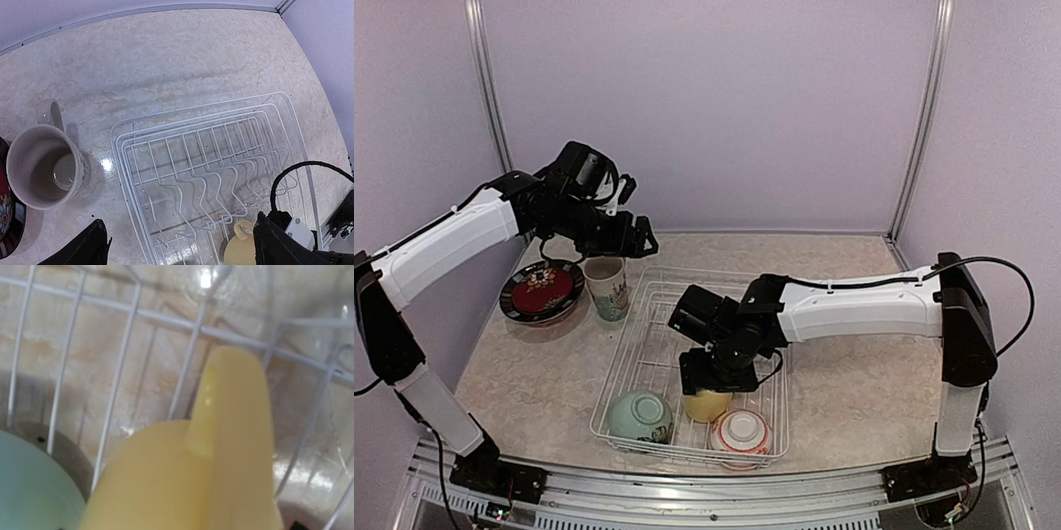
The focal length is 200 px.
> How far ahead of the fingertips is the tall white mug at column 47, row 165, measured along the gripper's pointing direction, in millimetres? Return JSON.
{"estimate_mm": 149}
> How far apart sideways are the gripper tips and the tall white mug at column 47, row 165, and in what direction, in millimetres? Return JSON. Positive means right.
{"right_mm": -207}
